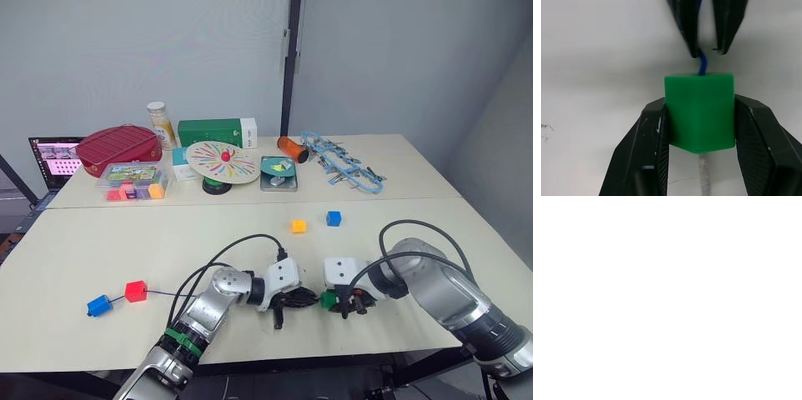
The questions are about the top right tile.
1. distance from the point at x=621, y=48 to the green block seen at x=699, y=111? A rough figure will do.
2 in
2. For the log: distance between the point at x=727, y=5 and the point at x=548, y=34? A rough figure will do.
4 in
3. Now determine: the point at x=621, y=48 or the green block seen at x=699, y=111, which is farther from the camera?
The point at x=621, y=48
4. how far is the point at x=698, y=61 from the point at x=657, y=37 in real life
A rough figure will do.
1 in
